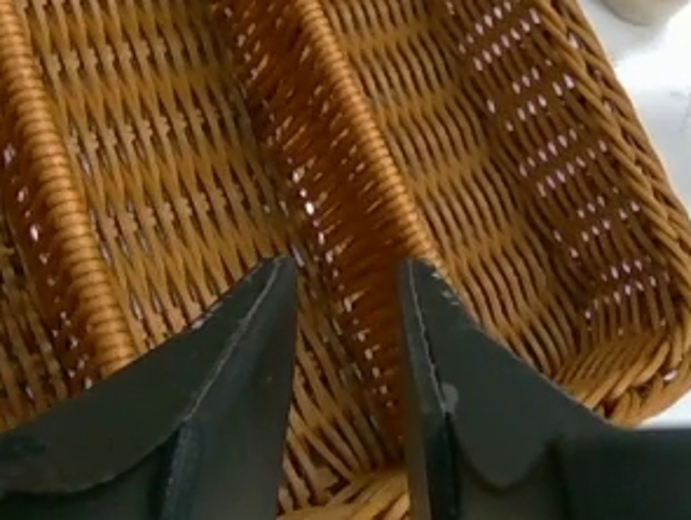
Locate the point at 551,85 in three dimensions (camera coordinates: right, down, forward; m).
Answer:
(0.072, -0.061, 0.312)

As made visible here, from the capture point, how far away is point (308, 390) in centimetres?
27.8

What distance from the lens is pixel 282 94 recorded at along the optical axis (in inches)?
11.03

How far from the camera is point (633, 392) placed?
0.264m

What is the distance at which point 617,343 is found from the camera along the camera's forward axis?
0.300 meters

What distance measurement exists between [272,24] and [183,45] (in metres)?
0.038

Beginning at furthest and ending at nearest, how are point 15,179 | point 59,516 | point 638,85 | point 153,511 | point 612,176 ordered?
point 638,85
point 612,176
point 15,179
point 153,511
point 59,516

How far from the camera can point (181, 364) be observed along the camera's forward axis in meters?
0.100

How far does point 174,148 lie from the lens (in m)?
0.284

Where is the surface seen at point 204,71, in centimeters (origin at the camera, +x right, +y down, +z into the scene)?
(-4.6, -6.2, 29.6)

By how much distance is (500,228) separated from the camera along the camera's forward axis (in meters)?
0.329

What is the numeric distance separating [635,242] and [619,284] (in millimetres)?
17

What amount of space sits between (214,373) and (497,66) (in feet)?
0.834

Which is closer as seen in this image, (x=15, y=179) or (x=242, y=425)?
(x=242, y=425)

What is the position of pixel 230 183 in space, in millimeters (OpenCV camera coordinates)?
(-36, -24, 286)

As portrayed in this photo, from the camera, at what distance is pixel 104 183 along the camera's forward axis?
0.881 feet

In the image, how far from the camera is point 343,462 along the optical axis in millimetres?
273

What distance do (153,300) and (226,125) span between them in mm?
64

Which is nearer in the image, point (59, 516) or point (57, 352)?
point (59, 516)

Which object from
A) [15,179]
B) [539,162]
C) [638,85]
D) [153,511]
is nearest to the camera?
[153,511]

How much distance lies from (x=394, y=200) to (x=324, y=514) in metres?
0.083

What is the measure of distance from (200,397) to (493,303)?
0.230 meters

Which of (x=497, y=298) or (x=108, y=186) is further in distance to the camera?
(x=497, y=298)
